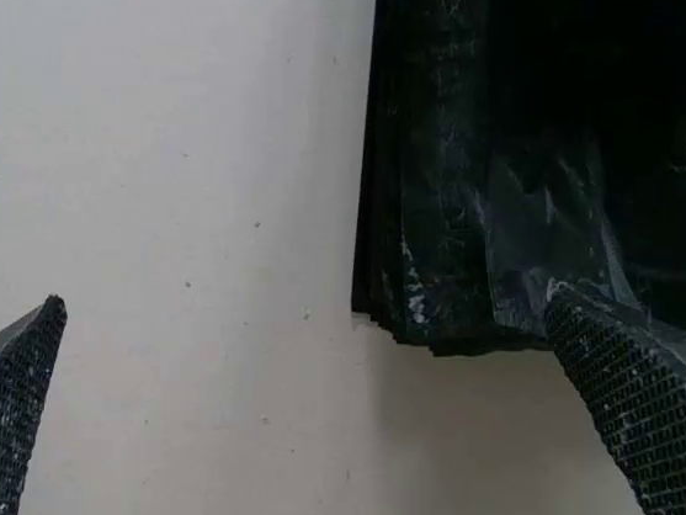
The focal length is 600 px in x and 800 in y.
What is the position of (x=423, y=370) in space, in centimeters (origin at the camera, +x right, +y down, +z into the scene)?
(7.0, 7.6, 55.8)

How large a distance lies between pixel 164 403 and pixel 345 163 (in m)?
0.230

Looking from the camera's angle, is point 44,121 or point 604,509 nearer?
point 44,121

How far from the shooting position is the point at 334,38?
0.519 meters

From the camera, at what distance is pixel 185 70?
50.6 centimetres

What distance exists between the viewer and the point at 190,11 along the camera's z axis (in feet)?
1.644

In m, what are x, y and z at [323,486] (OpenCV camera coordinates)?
(-0.020, 0.159, 0.558)

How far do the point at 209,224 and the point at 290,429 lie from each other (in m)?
0.158

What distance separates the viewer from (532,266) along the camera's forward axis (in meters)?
0.437

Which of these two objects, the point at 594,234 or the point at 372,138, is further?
the point at 372,138

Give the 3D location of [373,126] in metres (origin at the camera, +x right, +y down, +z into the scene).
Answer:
(0.025, -0.084, 0.523)

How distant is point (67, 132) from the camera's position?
19.61 inches

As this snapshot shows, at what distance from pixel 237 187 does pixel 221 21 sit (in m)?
0.108

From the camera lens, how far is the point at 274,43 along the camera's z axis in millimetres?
513

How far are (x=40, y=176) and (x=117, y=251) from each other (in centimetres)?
8.4

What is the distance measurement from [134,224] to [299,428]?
0.203 m

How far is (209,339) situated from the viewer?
53.2cm

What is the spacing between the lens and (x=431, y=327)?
44.1 centimetres

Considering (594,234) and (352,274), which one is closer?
(594,234)

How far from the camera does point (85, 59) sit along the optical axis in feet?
1.620

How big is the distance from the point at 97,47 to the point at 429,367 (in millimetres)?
362
